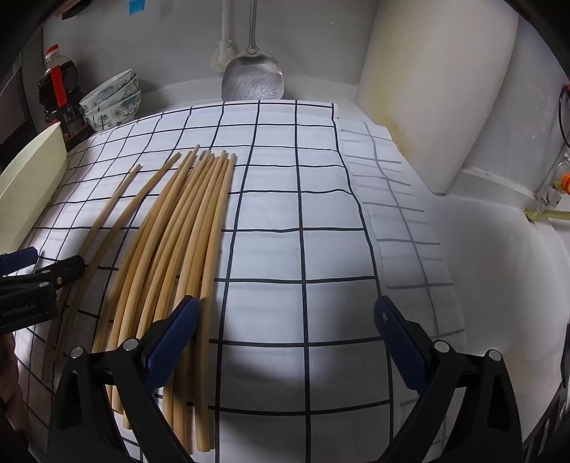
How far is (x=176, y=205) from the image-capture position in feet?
0.54

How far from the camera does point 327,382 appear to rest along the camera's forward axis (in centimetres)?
9.7

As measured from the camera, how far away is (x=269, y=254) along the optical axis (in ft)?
0.47

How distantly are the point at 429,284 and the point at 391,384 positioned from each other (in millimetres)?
78

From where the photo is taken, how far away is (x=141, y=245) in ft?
0.44

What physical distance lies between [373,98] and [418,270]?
11.61 inches

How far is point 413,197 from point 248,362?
206 mm

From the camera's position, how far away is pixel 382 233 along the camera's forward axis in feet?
0.52

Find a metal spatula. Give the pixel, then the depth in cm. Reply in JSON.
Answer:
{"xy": [253, 80], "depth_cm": 24.4}

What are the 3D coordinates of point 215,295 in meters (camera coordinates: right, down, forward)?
(-0.042, 0.031, 0.124)

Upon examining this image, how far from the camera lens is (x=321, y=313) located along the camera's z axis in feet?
0.40

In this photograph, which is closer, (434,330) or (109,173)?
(434,330)

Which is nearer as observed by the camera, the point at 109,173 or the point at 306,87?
the point at 109,173

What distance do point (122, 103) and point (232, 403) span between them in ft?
1.35

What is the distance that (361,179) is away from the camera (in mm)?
196

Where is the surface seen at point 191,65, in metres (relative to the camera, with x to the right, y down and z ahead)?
(-0.172, -0.322, 0.272)

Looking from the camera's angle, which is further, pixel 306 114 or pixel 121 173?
pixel 306 114

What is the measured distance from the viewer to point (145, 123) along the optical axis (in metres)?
0.23
